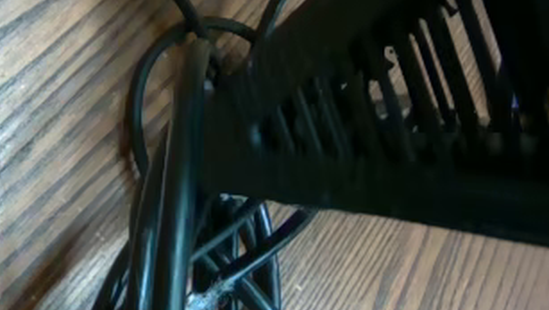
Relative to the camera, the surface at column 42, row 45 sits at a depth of 6.1 inches.
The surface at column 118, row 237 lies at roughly 6.5 inches from the camera.
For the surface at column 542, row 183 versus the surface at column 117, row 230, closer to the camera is the surface at column 542, row 183.
